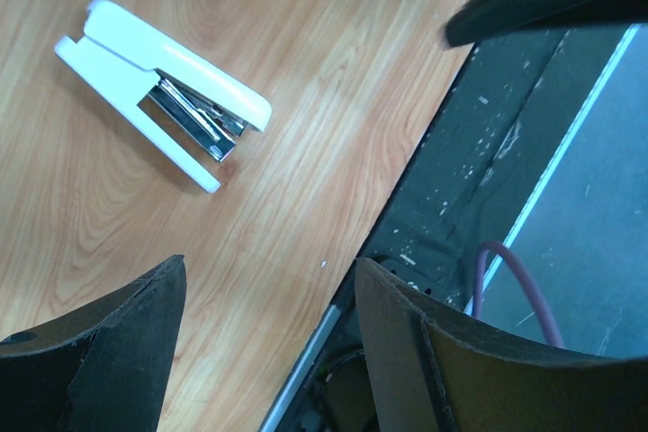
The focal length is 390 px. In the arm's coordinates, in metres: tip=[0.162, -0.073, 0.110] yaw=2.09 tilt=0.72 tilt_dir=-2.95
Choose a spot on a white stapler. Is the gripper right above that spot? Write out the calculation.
White stapler: at (127, 58)
Spot straight below the gripper: (224, 212)
Offset right in the image ≈ -0.052 m
Offset up in the image ≈ 0.084 m
Image right, in the arm's axes = (cos(yaw), sin(yaw)) = (cos(2.09), sin(2.09)) = (-0.496, 0.868)
Image up, in the arm's axes = (-sin(yaw), cos(yaw)) = (-0.868, -0.496)
Move = offset right × image right + offset up × image up = -0.052 × (-0.496, 0.868) + 0.084 × (-0.868, -0.496) = (-0.047, -0.087) m
New position = tip + move = (0.162, -0.073) + (-0.047, -0.087) = (0.115, -0.160) m
Distance to move = √((-0.047)² + (-0.087)²) = 0.099 m
Lined up (within 0.02 m)? 0.099 ≥ 0.02, so no
